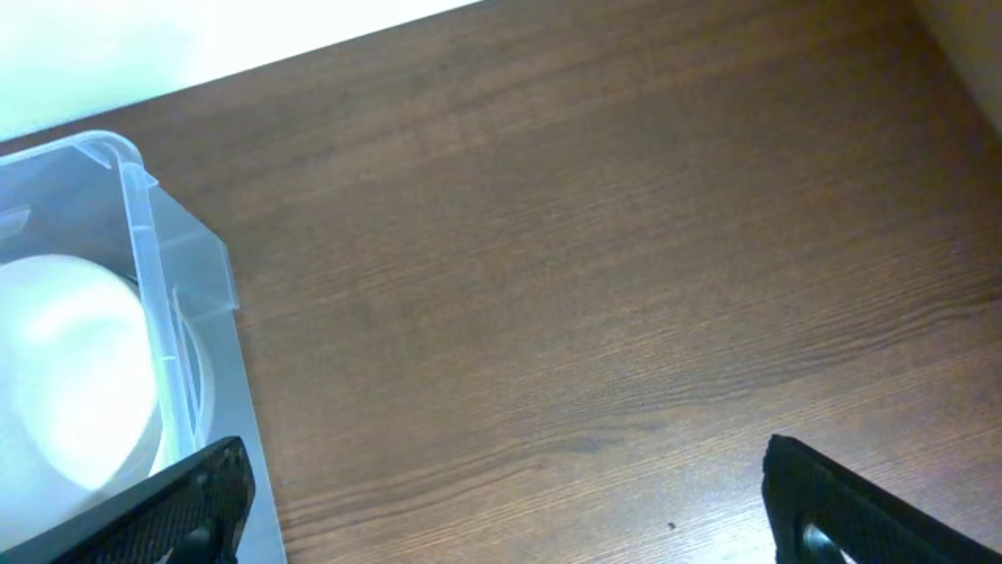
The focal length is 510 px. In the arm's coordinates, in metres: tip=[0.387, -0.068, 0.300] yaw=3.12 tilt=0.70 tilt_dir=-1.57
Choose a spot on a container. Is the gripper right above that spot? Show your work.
Container: at (88, 210)
Going straight down, the gripper lands at: (505, 431)
Offset right in the image ≈ -0.287 m
Offset up in the image ≈ 0.144 m
Image right, in the arm's axes = (cos(yaw), sin(yaw)) = (cos(3.12), sin(3.12)) = (-1.000, 0.022)
Image up, in the arm's axes = (-sin(yaw), cos(yaw)) = (-0.022, -1.000)
Move = offset right × image right + offset up × image up = -0.287 × (-1.000, 0.022) + 0.144 × (-0.022, -1.000) = (0.284, -0.150) m
Target = tip + move = (0.387, -0.068) + (0.284, -0.150) = (0.671, -0.218) m
Distance to move = √(0.284² + (-0.150)²) = 0.321 m
Lined up (within 0.02 m)? 0.321 ≥ 0.02, so no
